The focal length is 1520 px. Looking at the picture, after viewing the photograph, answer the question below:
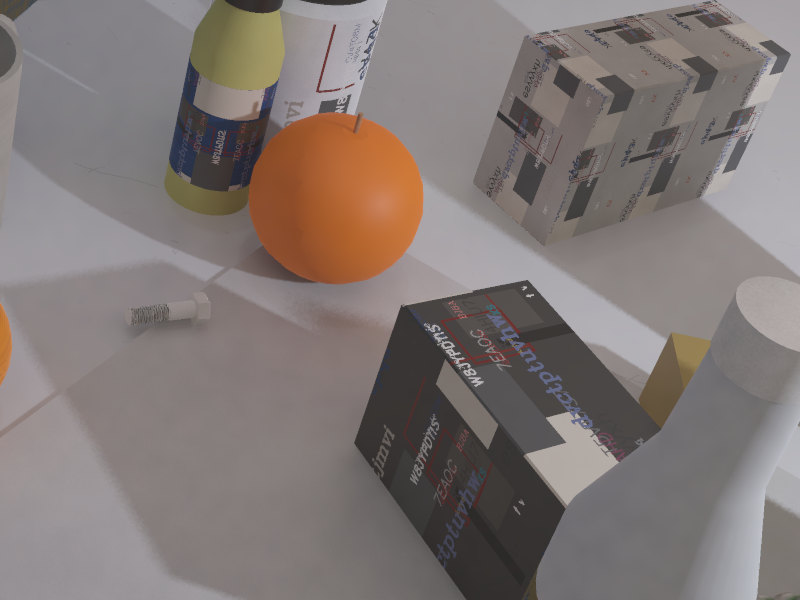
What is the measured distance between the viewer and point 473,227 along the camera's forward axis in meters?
0.797

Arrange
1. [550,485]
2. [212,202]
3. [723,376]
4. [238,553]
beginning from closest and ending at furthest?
[723,376] < [550,485] < [238,553] < [212,202]

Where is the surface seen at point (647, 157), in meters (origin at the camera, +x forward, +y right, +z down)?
(0.810, 0.132, -0.076)

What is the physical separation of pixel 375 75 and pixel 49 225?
0.258 m

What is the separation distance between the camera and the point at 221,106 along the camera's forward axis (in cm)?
70.6

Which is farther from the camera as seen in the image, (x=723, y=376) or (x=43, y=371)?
(x=43, y=371)

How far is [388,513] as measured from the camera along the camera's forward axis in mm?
618

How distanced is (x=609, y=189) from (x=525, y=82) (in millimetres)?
75

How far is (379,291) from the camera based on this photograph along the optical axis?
730 mm

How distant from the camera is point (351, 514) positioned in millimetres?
612

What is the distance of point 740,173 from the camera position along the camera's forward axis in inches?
36.08

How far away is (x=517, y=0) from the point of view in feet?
3.345

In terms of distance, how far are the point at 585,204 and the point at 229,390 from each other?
9.61 inches

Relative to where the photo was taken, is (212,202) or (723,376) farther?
(212,202)

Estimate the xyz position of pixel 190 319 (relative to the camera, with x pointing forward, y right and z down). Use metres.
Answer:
(0.678, -0.094, 0.009)

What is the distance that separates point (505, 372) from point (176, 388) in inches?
5.86

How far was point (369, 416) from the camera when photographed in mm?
629
